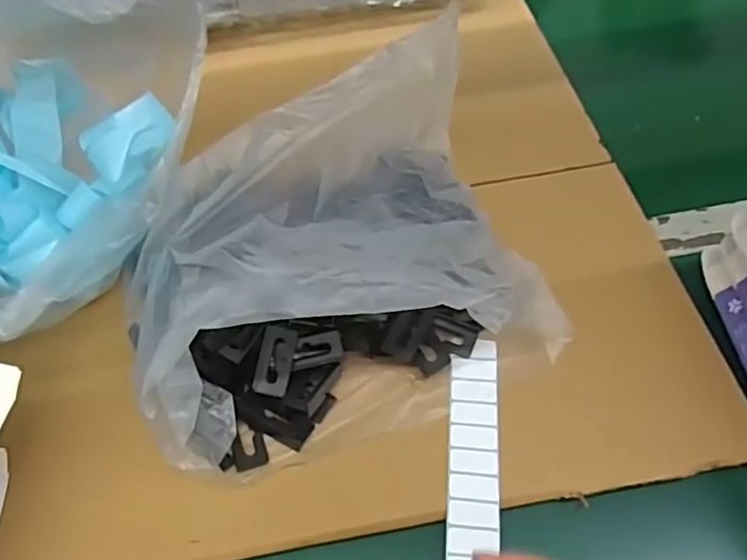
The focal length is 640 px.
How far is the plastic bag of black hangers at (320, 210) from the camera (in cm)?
42.6
